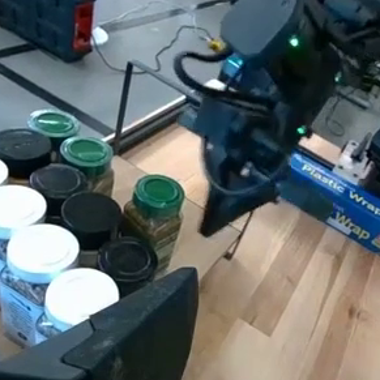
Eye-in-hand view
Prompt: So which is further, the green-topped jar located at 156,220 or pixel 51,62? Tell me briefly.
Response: It would be pixel 51,62.

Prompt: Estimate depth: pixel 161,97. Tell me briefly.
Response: 2.59 m.

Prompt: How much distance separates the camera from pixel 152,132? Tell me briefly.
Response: 0.73 m from the camera.

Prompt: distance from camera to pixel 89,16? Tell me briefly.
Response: The depth is 2.55 m.

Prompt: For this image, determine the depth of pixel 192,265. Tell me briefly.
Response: That's 0.47 m.

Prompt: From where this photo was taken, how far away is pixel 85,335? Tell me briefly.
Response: The camera is 0.07 m from pixel 85,335.

